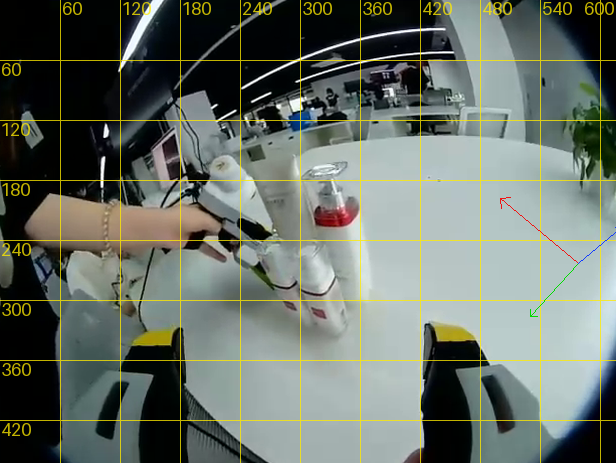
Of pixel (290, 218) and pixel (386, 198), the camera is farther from pixel (386, 198).
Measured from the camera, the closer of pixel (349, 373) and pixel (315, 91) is pixel (349, 373).
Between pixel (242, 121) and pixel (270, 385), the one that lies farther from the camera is pixel (242, 121).
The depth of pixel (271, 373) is 19.7 centimetres.
